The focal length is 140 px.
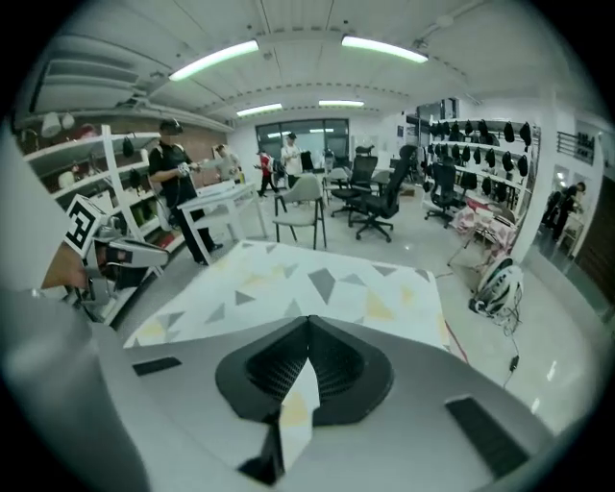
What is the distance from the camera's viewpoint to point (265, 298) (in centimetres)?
34.5

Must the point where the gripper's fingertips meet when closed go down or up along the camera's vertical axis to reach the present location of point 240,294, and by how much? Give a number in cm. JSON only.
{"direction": "down", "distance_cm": 7.8}

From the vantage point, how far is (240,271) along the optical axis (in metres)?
0.44

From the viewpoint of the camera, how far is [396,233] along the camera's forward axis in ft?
6.09

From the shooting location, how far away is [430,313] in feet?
0.82

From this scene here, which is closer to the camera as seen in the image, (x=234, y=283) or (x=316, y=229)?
(x=234, y=283)

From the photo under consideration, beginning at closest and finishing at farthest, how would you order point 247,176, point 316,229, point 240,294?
1. point 240,294
2. point 316,229
3. point 247,176

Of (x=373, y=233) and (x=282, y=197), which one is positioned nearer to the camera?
(x=282, y=197)

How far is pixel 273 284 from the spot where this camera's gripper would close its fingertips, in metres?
0.29

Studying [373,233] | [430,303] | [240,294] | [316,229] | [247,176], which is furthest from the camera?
[247,176]

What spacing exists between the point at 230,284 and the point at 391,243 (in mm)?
1795

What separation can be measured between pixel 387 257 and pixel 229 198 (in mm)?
1635

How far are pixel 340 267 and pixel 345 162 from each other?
12.631ft

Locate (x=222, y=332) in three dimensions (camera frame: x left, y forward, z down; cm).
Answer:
(19.0, 26.9, 19.3)

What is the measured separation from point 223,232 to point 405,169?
9.094 ft

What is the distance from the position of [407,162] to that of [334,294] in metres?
1.56

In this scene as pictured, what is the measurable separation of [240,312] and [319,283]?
8.22 inches

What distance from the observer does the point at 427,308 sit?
26.1 centimetres

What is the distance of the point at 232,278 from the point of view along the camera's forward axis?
41.4 centimetres

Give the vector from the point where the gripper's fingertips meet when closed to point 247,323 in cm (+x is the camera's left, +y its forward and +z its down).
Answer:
(12.7, 18.2, 12.1)

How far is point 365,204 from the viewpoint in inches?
60.76

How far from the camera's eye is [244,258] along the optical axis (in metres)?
0.49

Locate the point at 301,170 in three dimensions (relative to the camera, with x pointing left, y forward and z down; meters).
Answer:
(0.132, 2.831, -1.569)

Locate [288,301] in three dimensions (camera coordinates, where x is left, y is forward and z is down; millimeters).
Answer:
(45, 333, 133)

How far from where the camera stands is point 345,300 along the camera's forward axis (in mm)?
320

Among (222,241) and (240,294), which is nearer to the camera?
(240,294)

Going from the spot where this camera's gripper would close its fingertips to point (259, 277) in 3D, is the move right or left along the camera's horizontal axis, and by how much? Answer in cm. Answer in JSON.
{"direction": "left", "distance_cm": 13.3}
